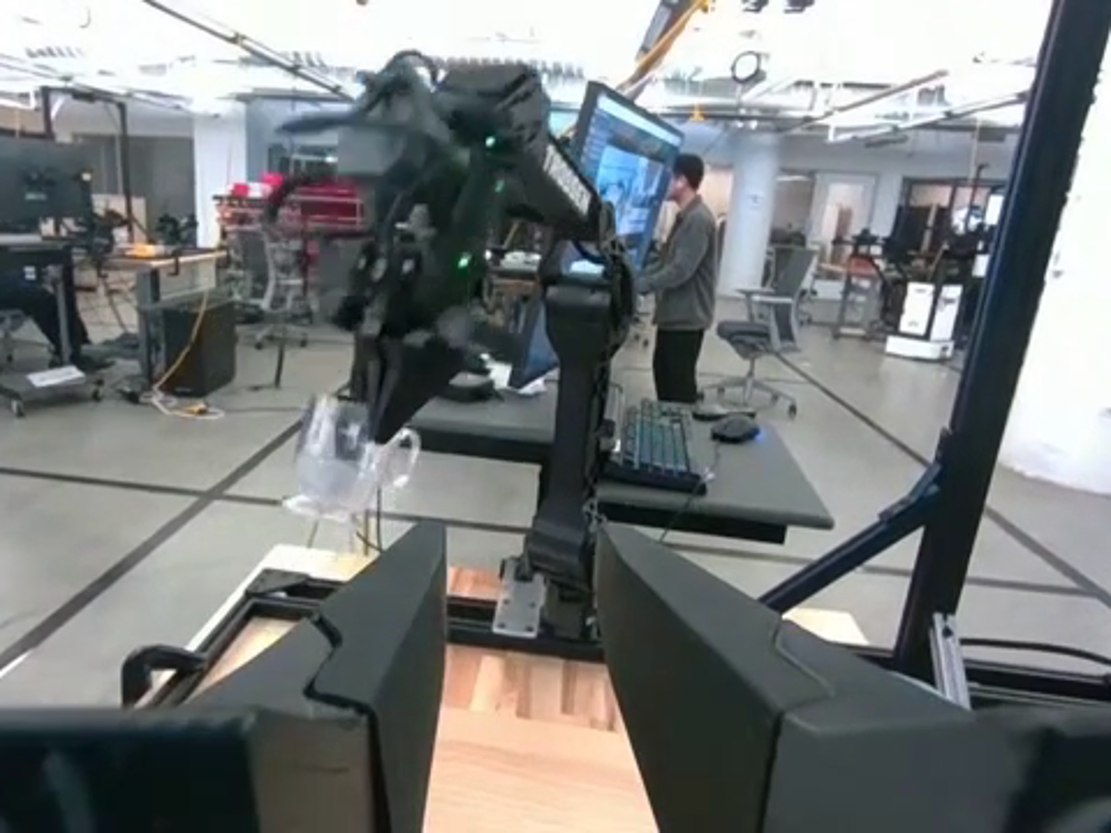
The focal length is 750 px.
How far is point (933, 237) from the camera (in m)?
4.998
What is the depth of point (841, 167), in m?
4.897
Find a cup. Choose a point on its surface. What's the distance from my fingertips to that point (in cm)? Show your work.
Where the fingertips would meet: pixel (524, 554), depth ≈ 11.0 cm
Cup: pixel (348, 466), depth ≈ 51.6 cm
Forward = object depth - fingertip depth = 51.6 - 11.0 = 40.6 cm
Right of the fingertips ≈ -8.4 cm
Down from the fingertips ≈ 1.0 cm
Straight-line distance = sqrt(forward^2 + right^2 + down^2) = sqrt(40.6^2 + (-8.4)^2 + 1.0^2) = 41.5 cm
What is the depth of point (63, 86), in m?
4.810
